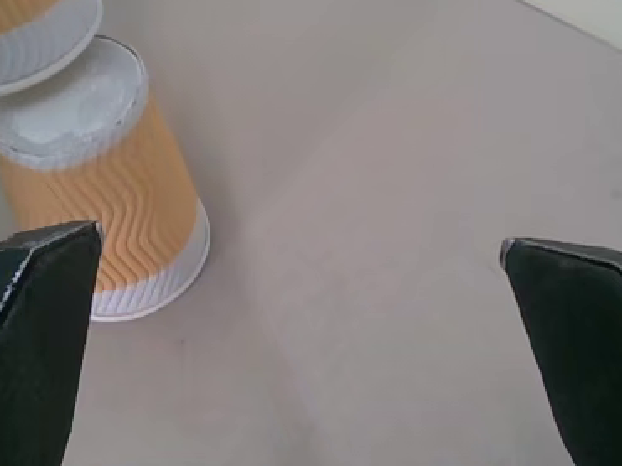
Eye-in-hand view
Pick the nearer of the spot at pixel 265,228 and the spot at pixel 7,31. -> Pretty sure it's the spot at pixel 7,31.
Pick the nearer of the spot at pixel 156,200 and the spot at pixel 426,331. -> Pretty sure it's the spot at pixel 156,200.
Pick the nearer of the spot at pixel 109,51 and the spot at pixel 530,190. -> Pretty sure it's the spot at pixel 109,51.
